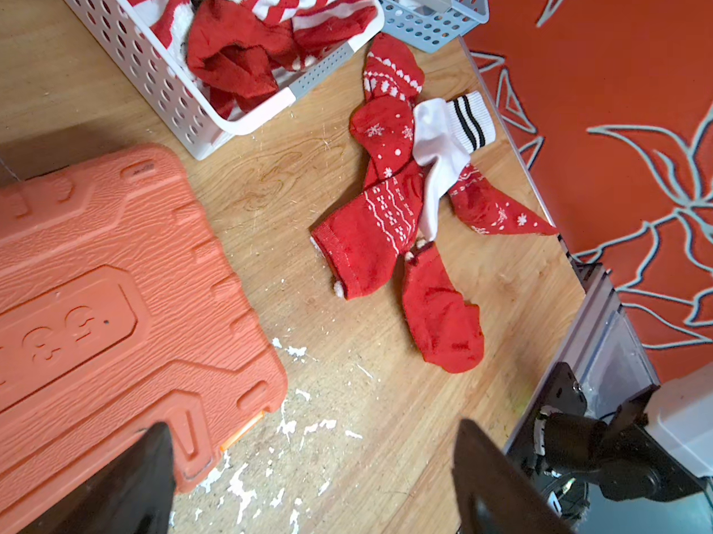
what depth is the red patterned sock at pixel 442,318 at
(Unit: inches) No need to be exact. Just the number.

16

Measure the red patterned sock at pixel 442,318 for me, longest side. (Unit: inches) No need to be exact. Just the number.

5

